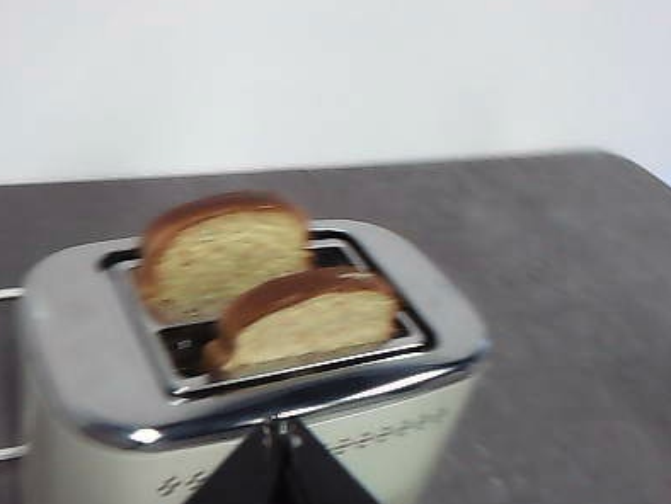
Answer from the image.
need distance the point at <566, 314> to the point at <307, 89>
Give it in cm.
About 37.5 centimetres.
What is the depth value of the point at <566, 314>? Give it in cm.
About 81.9 centimetres.
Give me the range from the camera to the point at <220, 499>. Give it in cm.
About 9.6 centimetres.
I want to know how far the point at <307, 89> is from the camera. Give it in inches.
About 35.0 inches.
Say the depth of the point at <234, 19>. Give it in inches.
About 31.2 inches.
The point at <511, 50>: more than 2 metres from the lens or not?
No.
